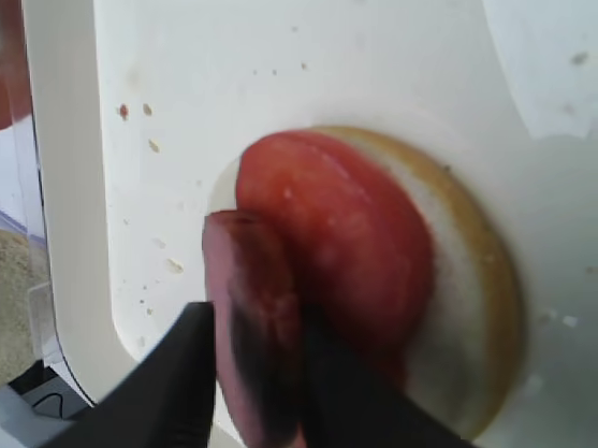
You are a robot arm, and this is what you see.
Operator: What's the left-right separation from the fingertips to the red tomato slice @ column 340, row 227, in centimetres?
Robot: Right by 1.9 cm.
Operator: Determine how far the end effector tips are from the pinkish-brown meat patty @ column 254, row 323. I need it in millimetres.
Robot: 17 mm.
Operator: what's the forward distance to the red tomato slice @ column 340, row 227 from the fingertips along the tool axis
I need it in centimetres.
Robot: 0.8 cm.
